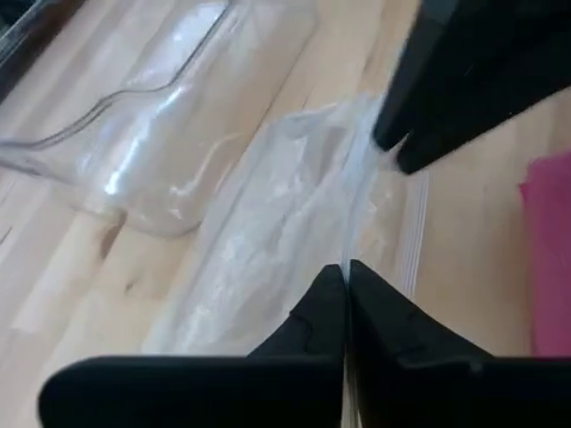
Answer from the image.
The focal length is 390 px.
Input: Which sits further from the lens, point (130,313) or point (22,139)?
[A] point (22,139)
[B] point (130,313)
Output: [A] point (22,139)
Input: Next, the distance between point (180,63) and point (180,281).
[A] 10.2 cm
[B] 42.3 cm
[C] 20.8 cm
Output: [C] 20.8 cm
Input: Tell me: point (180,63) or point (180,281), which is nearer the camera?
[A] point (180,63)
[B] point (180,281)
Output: [B] point (180,281)
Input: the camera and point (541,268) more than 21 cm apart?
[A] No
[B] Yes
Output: [A] No
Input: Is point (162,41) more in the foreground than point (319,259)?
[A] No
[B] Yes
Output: [A] No
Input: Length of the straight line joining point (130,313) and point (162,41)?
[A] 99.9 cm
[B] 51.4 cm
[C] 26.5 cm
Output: [C] 26.5 cm
